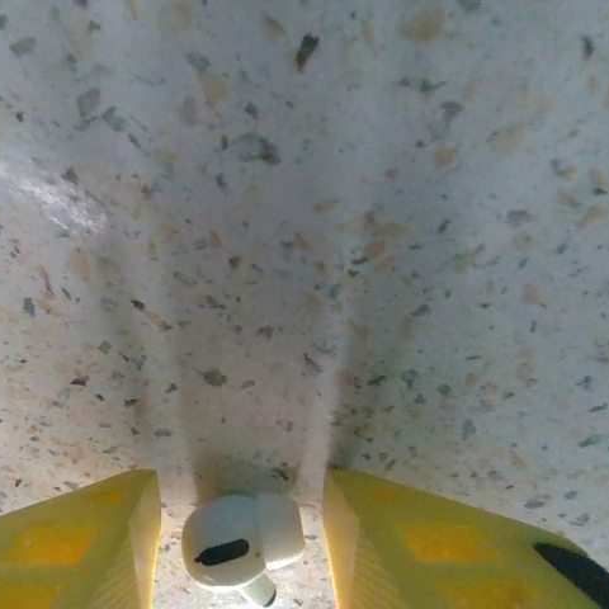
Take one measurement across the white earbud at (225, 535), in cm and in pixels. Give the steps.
Physical size ≈ 2.1 cm
Endpoints: (185, 523), (298, 559)
Apparent size = √((298 - 185)² + (559 - 523)²) = 119 px
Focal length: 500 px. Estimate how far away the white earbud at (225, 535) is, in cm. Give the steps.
Depth = focal length × physical size / apparent size = 500 × 2.1 / 119 = 8.8 cm
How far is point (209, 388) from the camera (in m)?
0.081
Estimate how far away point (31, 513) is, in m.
0.072
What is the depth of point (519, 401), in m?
0.077
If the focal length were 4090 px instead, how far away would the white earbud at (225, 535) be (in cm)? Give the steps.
Depth = focal length × physical size / apparent size = 4090 × 2.1 / 119 = 72.2 cm
